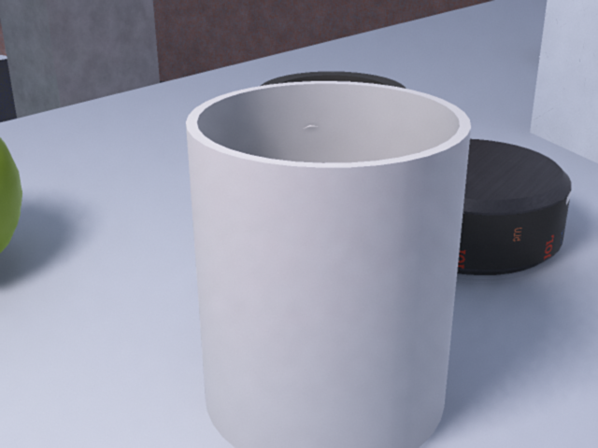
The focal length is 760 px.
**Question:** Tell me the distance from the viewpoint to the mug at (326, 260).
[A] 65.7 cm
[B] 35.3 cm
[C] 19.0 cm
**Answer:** C

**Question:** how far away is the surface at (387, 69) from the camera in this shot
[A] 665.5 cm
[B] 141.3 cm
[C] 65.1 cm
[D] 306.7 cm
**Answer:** C

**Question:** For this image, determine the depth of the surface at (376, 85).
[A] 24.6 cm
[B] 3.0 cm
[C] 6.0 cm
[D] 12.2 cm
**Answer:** A

